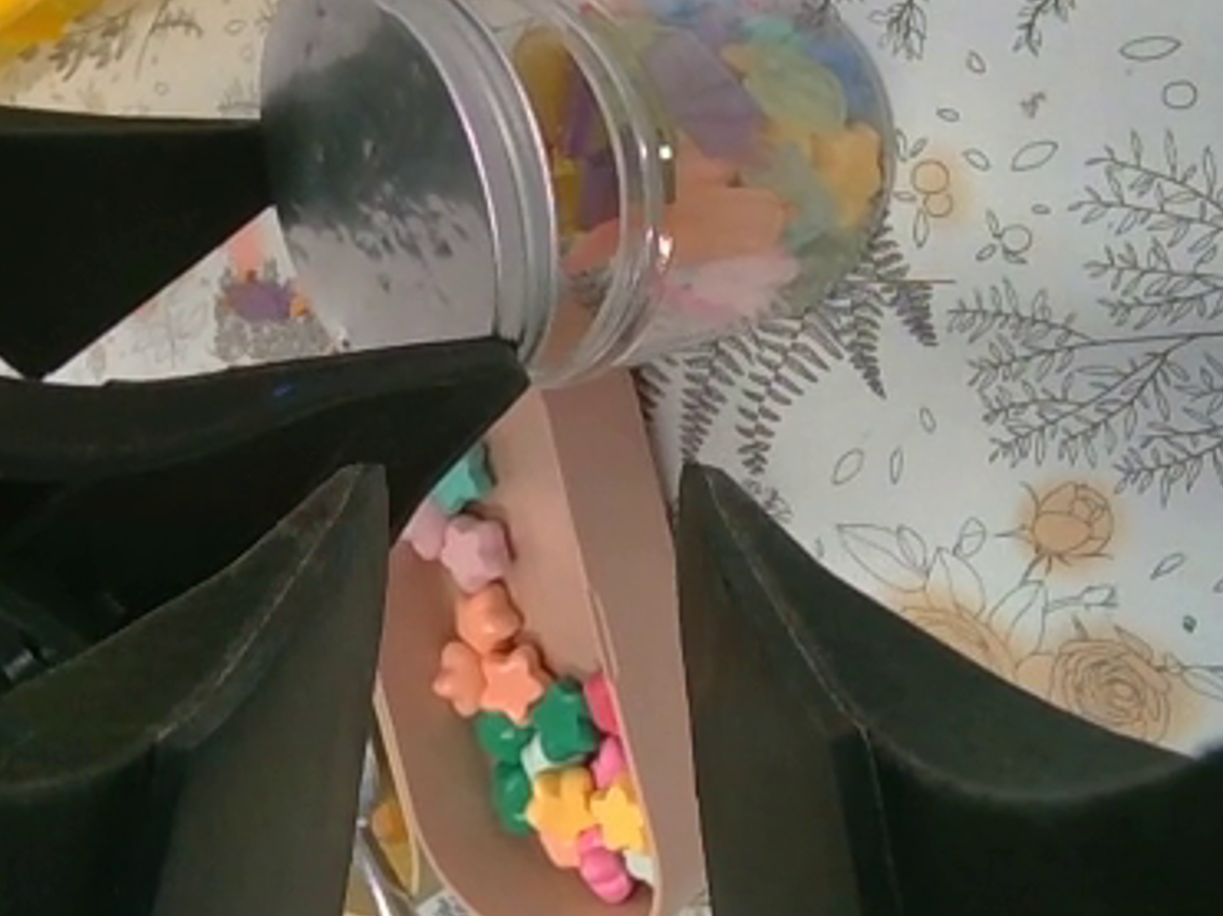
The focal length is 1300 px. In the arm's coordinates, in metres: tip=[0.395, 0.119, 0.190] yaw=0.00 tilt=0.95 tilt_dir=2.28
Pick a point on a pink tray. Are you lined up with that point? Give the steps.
Pink tray: pixel (581, 505)
Spot straight below the gripper: (1094, 295)
Offset right in the image ≈ -0.110 m
Offset up in the image ≈ -0.063 m
Image right, in the arm's axes = (cos(yaw), sin(yaw)) = (cos(0.00), sin(0.00)) = (1.000, 0.000)
Image up, in the arm's axes = (-sin(yaw), cos(yaw)) = (0.000, 1.000)
Move = offset right × image right + offset up × image up = -0.110 × (1.000, 0.000) + (-0.063) × (0.000, 1.000) = (-0.110, -0.063) m
Target = tip + move = (0.395, 0.119) + (-0.110, -0.063) = (0.285, 0.056) m
Distance to move = √((-0.110)² + (-0.063)²) = 0.127 m
Lined up (within 0.02 m)? 0.127 ≥ 0.02, so no
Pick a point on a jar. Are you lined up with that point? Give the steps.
Jar: pixel (601, 176)
Spot straight below the gripper: (1094, 295)
Offset right in the image ≈ -0.051 m
Offset up in the image ≈ 0.029 m
Image right, in the arm's axes = (cos(yaw), sin(yaw)) = (cos(0.00), sin(0.00)) = (1.000, 0.000)
Image up, in the arm's axes = (-sin(yaw), cos(yaw)) = (0.000, 1.000)
Move = offset right × image right + offset up × image up = -0.051 × (1.000, 0.000) + 0.029 × (0.000, 1.000) = (-0.051, 0.029) m
Target = tip + move = (0.395, 0.119) + (-0.051, 0.029) = (0.344, 0.148) m
Distance to move = √((-0.051)² + 0.029²) = 0.059 m
Lined up (within 0.02 m)? 0.059 ≥ 0.02, so no
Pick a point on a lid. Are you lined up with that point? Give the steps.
Lid: pixel (397, 120)
Spot straight below the gripper: (1094, 295)
Offset right in the image ≈ -0.078 m
Offset up in the image ≈ 0.039 m
Image right, in the arm's axes = (cos(yaw), sin(yaw)) = (cos(0.00), sin(0.00)) = (1.000, 0.000)
Image up, in the arm's axes = (-sin(yaw), cos(yaw)) = (0.000, 1.000)
Move = offset right × image right + offset up × image up = -0.078 × (1.000, 0.000) + 0.039 × (0.000, 1.000) = (-0.078, 0.039) m
Target = tip + move = (0.395, 0.119) + (-0.078, 0.039) = (0.317, 0.158) m
Distance to move = √((-0.078)² + 0.039²) = 0.087 m
Lined up (within 0.02 m)? 0.087 ≥ 0.02, so no
